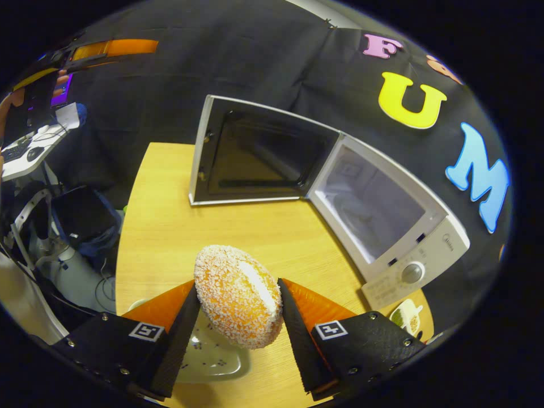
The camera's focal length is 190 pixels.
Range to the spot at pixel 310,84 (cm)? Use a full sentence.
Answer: Measured from the camera, the spot at pixel 310,84 is 80.0 centimeters away.
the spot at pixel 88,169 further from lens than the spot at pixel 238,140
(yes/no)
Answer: Yes.
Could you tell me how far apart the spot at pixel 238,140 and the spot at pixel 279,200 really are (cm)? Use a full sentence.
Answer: The real-world distance between the spot at pixel 238,140 and the spot at pixel 279,200 is approximately 22.1 centimeters.
